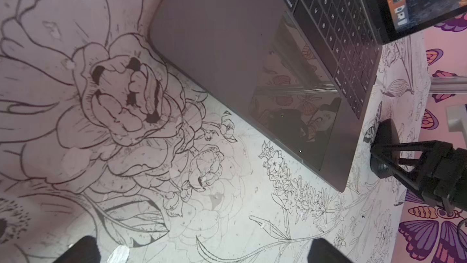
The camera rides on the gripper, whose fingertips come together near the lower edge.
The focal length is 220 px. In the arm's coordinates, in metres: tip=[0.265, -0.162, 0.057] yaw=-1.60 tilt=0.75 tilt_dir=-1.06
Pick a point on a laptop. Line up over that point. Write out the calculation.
Laptop: at (279, 13)
Spot straight below the gripper: (156, 207)
Offset right in the image: about 0.100 m
Offset up in the image: about 0.125 m
Image right, in the arm's axes = (cos(yaw), sin(yaw)) = (cos(-1.60), sin(-1.60)) = (-0.029, -1.000)
Image up, in the arm's axes = (-sin(yaw), cos(yaw)) = (1.000, -0.029)
Move = offset right * image right + offset up * image up = 0.100 * (-0.029, -1.000) + 0.125 * (1.000, -0.029) = (0.122, -0.104) m
New position = tip + move = (0.265, -0.162) + (0.122, -0.104) = (0.387, -0.266) m
Distance to move = sqrt(0.122^2 + (-0.104)^2) = 0.160 m
Lined up before the move (within 0.02 m)? 0.160 >= 0.02, so no
